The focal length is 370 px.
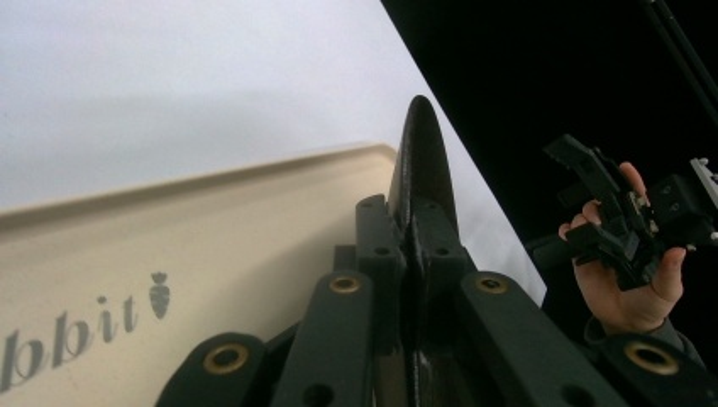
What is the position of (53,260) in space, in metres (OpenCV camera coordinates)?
(-0.115, 0.022, 0.137)

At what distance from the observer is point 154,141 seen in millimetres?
193

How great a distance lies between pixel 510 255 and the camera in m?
0.49

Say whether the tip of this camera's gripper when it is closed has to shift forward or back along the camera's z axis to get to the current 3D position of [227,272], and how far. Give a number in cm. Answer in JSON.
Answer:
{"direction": "forward", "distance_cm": 7.5}

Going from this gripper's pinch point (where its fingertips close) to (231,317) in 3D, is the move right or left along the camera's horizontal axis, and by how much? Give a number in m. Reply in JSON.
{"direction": "left", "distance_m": 0.072}

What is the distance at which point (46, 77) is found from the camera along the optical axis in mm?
168

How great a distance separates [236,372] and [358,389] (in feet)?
0.06

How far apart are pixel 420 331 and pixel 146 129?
0.591ft

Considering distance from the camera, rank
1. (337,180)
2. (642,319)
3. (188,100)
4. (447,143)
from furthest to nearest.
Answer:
1. (447,143)
2. (642,319)
3. (337,180)
4. (188,100)

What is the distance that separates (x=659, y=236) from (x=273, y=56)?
0.37m

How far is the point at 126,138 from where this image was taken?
0.18 m

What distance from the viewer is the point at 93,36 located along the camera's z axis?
0.19 meters

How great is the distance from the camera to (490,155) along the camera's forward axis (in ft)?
3.89

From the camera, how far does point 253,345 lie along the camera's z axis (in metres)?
0.06

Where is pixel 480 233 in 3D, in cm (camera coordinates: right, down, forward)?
(15.1, 3.7, 45.1)

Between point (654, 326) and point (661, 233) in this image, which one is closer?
point (661, 233)

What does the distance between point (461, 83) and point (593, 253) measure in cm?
95.6

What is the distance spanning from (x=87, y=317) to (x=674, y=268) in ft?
1.37

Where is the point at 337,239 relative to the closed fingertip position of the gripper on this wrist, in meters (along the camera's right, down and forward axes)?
(-0.024, 0.019, 0.145)

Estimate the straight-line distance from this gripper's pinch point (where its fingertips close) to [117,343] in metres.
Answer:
0.12

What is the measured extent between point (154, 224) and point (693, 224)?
0.40 metres

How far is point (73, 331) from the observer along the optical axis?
0.13 metres

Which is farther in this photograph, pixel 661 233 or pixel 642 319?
pixel 642 319

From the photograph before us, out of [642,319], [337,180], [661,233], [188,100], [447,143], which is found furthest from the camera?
[447,143]

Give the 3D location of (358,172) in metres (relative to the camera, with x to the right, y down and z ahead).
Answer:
(0.001, -0.026, 0.312)

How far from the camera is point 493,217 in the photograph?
0.51 m

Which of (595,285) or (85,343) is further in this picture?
(595,285)
